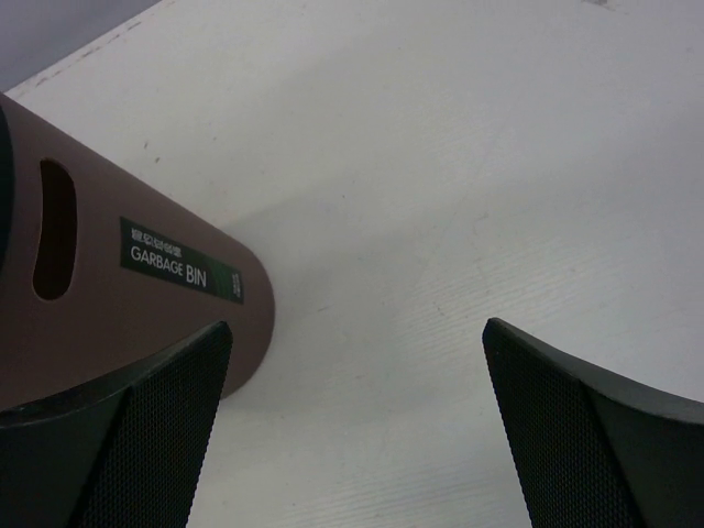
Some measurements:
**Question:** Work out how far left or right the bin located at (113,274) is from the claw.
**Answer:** 11.3 cm to the left

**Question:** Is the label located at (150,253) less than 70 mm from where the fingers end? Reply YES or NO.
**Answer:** NO

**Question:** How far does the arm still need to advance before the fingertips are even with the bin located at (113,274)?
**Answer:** 4.4 cm

